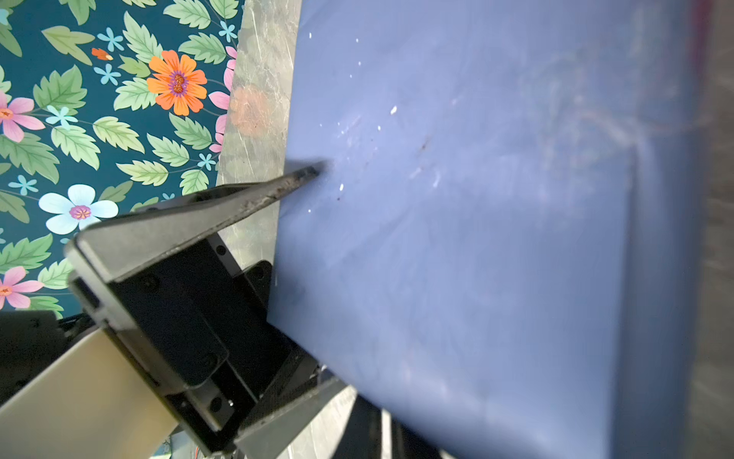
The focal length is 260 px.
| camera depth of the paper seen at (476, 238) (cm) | 5 |
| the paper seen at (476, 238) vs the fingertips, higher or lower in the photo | higher |
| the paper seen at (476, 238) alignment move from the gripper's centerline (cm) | 2 to the right and 6 up |
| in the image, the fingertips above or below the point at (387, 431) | above |
